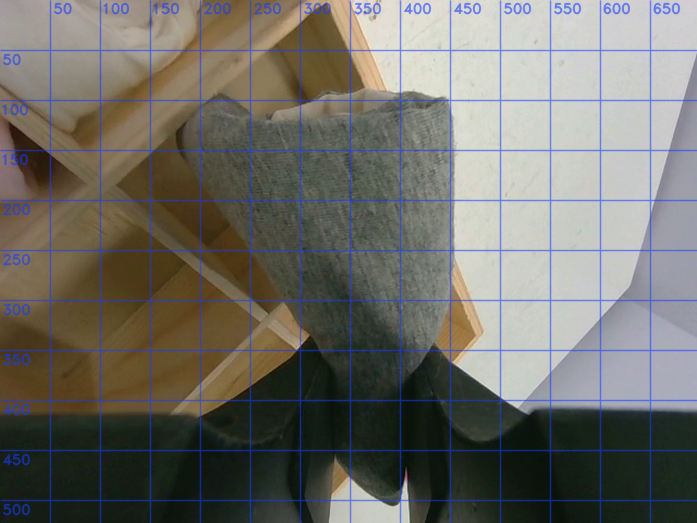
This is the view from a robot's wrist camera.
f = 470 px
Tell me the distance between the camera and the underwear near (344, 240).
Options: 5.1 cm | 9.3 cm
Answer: 9.3 cm
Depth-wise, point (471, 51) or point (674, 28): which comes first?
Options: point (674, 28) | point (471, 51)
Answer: point (471, 51)
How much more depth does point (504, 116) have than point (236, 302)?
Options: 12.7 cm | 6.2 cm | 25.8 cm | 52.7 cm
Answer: 12.7 cm
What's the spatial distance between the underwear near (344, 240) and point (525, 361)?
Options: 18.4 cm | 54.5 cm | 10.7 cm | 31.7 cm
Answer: 54.5 cm
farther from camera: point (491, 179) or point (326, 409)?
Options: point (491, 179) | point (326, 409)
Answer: point (491, 179)
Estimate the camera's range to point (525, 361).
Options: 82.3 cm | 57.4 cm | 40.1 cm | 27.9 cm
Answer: 57.4 cm
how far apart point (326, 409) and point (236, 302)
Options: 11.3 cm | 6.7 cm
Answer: 6.7 cm
